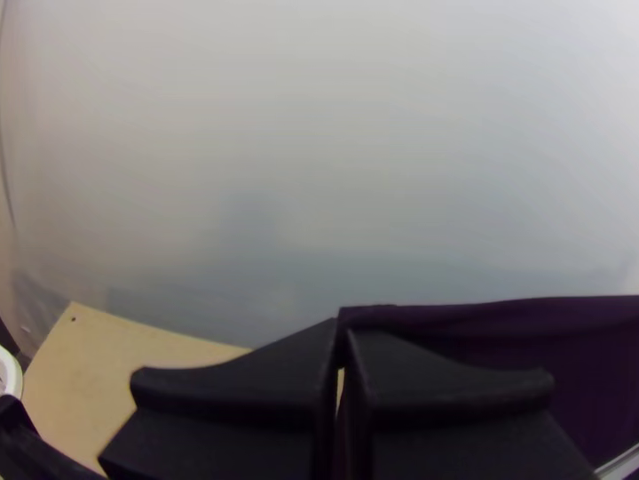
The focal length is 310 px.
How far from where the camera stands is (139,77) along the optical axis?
29.5cm

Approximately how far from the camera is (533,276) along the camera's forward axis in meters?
0.397

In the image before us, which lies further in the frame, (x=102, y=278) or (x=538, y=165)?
(x=102, y=278)

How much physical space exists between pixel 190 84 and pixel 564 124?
467 millimetres

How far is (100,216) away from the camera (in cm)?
39.8

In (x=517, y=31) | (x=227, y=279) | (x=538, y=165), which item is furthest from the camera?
(x=227, y=279)

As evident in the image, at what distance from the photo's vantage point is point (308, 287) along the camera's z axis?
1.405 feet

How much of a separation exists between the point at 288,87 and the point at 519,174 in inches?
11.80

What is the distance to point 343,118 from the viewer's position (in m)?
0.315

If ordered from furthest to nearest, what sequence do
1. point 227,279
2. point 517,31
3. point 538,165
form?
point 227,279
point 538,165
point 517,31

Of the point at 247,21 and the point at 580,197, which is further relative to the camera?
the point at 580,197

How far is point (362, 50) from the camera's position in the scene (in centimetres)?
27.5

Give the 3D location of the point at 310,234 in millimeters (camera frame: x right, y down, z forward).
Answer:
(-12, -7, 387)

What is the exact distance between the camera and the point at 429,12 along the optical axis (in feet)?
0.800

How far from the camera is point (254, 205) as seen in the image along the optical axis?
37.3 centimetres

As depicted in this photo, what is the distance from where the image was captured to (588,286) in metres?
0.401

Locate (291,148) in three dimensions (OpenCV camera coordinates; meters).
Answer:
(-0.032, -0.103, 0.336)

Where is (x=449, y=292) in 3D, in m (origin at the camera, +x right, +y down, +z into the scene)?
(0.191, 0.077, 0.419)

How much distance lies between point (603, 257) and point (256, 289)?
0.601 meters

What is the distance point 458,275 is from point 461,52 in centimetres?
29.6

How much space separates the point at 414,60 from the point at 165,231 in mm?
386

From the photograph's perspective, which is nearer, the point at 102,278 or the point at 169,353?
the point at 169,353

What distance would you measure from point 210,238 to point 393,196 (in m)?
0.246
